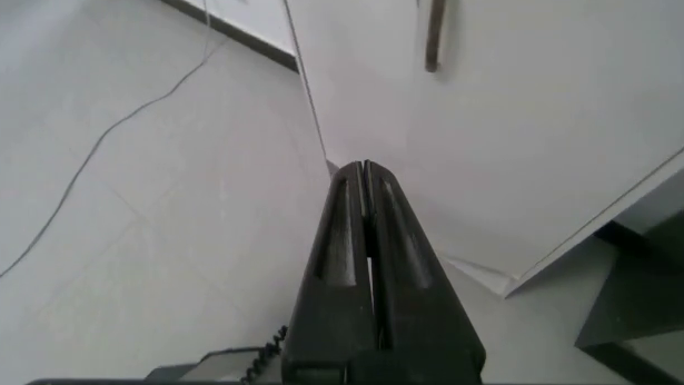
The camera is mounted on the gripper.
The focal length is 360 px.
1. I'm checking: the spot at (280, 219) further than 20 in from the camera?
Yes
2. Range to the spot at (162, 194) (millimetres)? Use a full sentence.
The range from the camera to the spot at (162, 194) is 1222 mm.
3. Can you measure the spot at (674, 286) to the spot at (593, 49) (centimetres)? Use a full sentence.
The straight-line distance between the spot at (674, 286) and the spot at (593, 49) is 52.6 cm.
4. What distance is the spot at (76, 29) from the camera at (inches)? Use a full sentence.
The distance from the camera to the spot at (76, 29) is 65.9 in.
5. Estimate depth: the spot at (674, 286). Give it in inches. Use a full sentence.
Along the camera's viewing axis, the spot at (674, 286) is 25.0 in out.
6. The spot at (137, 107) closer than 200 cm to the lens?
Yes
